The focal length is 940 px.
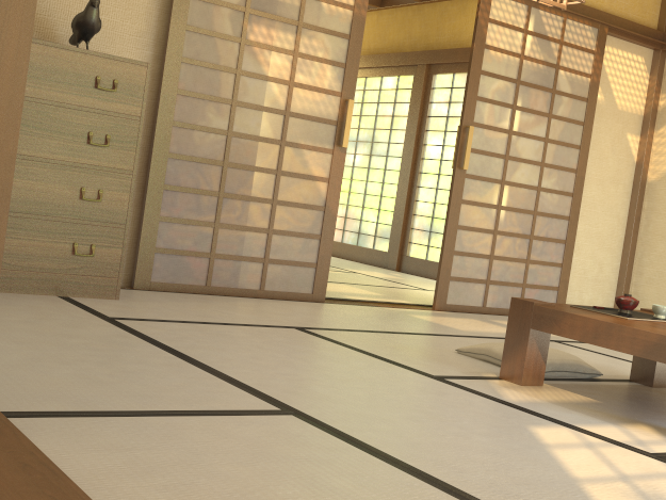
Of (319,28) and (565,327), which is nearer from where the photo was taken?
(565,327)

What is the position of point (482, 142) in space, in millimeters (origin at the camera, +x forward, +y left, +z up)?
(6643, -1040, 753)

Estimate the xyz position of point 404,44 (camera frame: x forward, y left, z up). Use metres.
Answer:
(10.44, -0.79, 2.27)

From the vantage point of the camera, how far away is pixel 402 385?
3.56 metres

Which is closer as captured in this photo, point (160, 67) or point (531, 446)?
point (531, 446)

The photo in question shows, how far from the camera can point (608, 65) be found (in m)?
7.45

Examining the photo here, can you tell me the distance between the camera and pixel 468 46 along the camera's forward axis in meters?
9.61

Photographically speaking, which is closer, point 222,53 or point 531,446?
point 531,446

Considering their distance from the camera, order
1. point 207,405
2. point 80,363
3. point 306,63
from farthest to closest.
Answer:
point 306,63, point 80,363, point 207,405

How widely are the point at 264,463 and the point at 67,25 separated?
11.2 feet

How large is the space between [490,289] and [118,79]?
3375mm

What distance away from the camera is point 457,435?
2.87m

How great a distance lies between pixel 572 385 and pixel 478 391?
0.70 meters

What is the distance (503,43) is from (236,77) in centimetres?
217

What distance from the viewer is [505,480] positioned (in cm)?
245

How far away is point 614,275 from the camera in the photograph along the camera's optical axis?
307 inches

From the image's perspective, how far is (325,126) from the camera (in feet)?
19.3

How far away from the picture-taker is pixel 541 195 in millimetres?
7052

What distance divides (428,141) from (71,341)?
7027 millimetres

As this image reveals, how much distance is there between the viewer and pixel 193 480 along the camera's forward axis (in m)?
2.06

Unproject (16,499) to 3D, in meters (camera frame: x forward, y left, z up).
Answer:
(1.42, 0.48, -0.38)

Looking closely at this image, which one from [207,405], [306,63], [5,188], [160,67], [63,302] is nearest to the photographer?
[5,188]

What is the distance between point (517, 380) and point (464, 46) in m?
6.29
